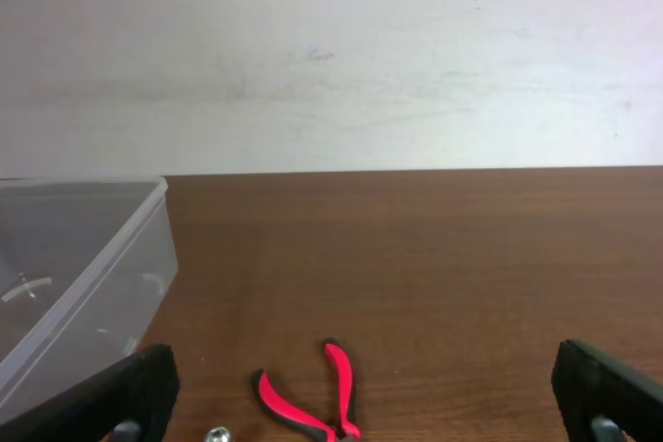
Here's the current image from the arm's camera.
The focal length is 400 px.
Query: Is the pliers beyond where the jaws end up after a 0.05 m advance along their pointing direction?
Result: yes
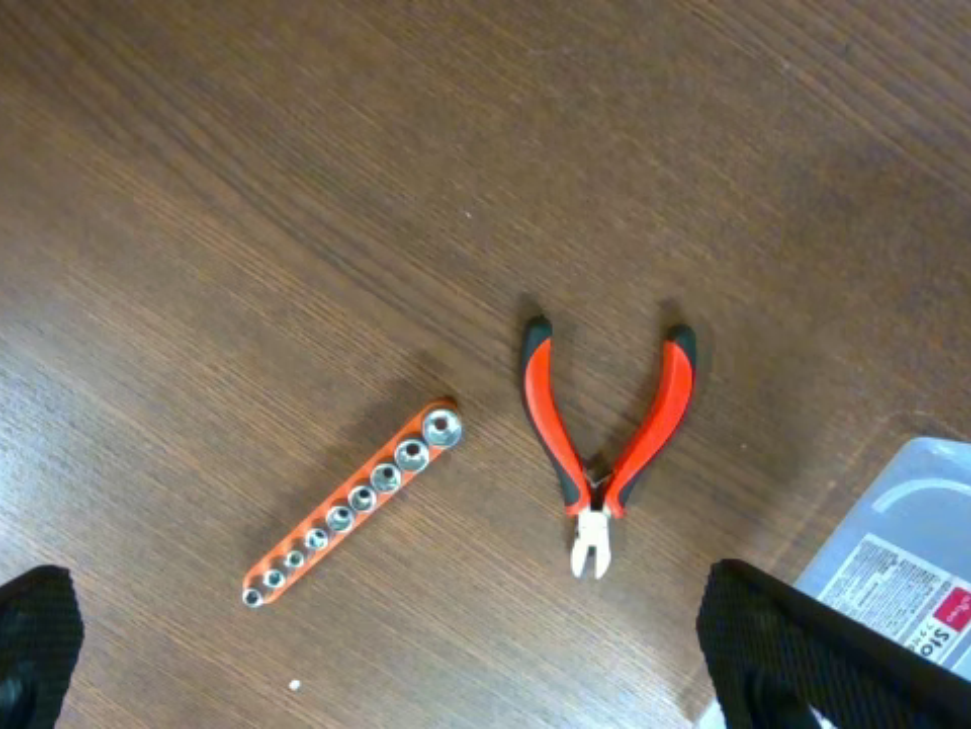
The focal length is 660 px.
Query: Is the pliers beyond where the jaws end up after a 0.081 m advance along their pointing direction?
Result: yes
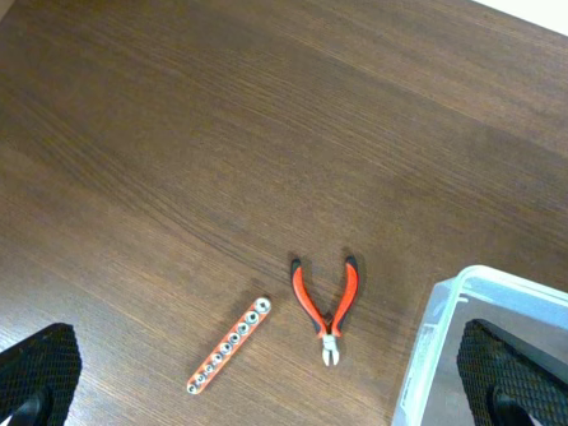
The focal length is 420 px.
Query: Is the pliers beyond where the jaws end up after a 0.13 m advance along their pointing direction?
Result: yes
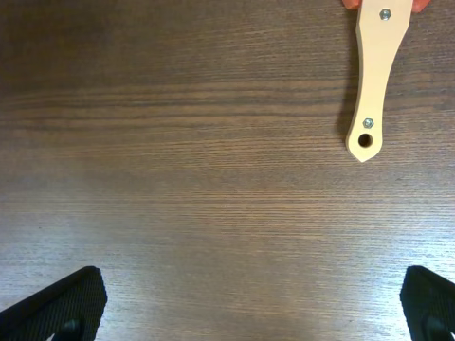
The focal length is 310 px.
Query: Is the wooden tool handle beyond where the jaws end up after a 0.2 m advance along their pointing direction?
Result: no
